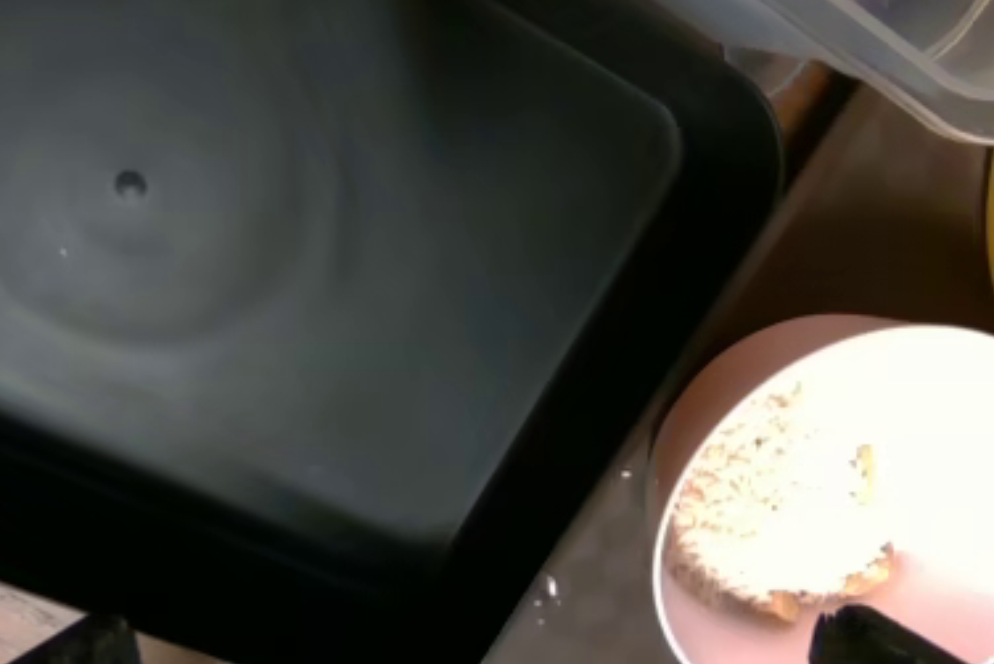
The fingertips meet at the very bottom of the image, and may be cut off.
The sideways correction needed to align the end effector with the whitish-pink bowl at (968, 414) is 6 inches right.
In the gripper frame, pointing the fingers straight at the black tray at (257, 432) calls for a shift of 2 inches left and 2 inches down.
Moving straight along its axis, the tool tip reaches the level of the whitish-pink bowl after 5 inches.
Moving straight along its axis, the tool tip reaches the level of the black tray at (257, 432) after 5 inches.
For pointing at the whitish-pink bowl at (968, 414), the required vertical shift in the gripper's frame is down.
